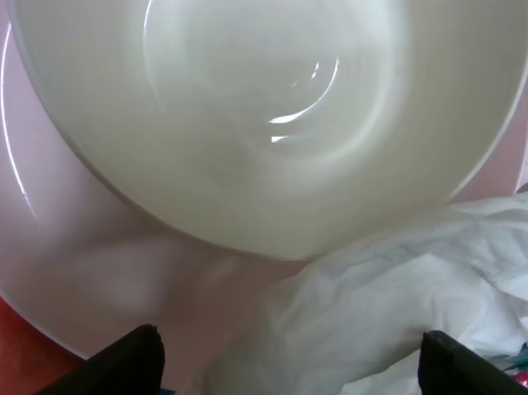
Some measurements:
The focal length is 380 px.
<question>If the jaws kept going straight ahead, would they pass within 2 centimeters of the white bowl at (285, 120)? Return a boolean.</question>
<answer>False</answer>
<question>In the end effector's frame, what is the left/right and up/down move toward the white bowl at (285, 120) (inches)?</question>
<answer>Left: 0.1 inches, up: 1.7 inches</answer>
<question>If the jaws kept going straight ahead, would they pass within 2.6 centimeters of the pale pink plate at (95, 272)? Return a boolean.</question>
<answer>False</answer>
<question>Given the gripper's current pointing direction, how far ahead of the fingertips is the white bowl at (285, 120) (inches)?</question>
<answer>2.4 inches</answer>
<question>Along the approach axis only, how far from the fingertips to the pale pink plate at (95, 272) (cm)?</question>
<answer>3.2 centimeters</answer>
